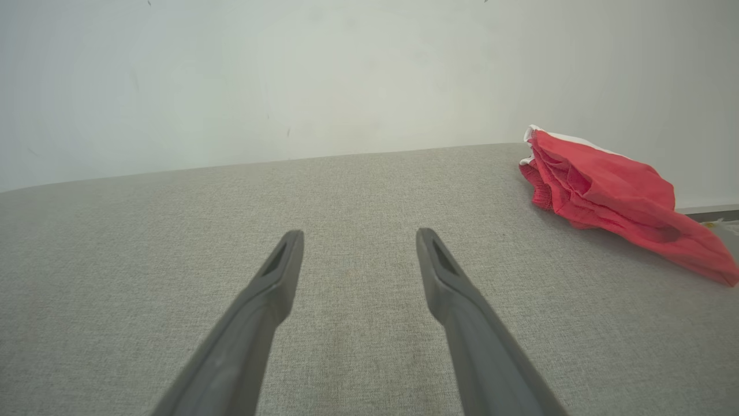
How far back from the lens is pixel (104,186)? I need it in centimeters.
Pixel (104,186) sits 40.1 cm from the camera.
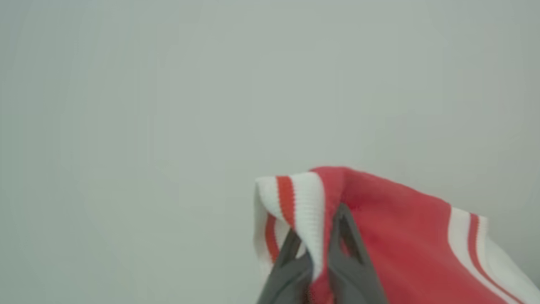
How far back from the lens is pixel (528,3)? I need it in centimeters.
Pixel (528,3) sits 49.8 cm from the camera.
